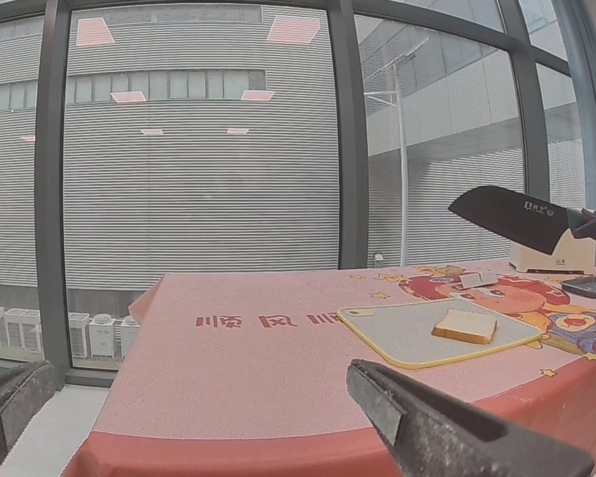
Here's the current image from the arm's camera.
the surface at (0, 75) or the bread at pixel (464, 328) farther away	surface at (0, 75)
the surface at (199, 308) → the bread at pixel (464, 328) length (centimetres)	38.5
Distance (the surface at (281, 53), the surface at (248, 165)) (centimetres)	61.3
